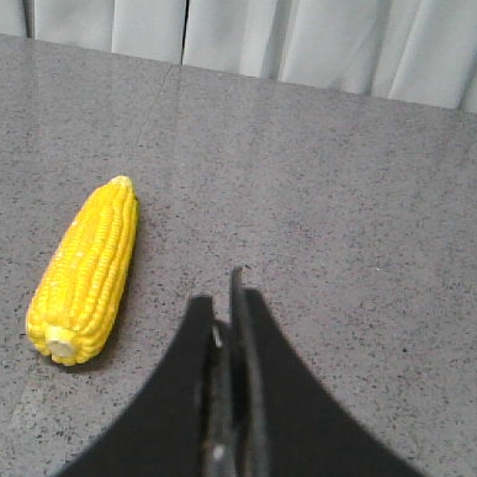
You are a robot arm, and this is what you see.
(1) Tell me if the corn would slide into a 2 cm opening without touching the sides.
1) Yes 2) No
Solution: 2) No
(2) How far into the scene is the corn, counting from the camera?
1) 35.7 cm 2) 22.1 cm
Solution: 1) 35.7 cm
